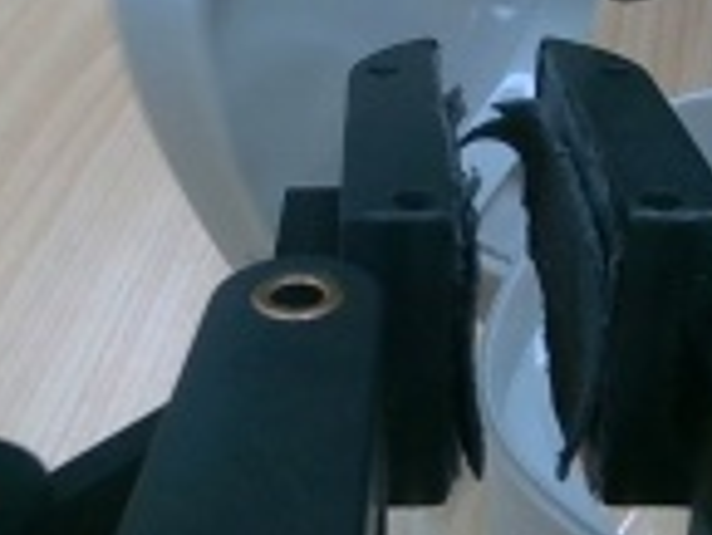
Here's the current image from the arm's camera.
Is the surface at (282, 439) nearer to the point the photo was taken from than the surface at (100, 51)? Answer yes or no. Yes
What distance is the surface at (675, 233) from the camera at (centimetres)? 7.9cm from the camera.
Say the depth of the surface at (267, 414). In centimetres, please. Around 6.5cm.
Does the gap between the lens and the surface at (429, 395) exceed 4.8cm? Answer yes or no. Yes
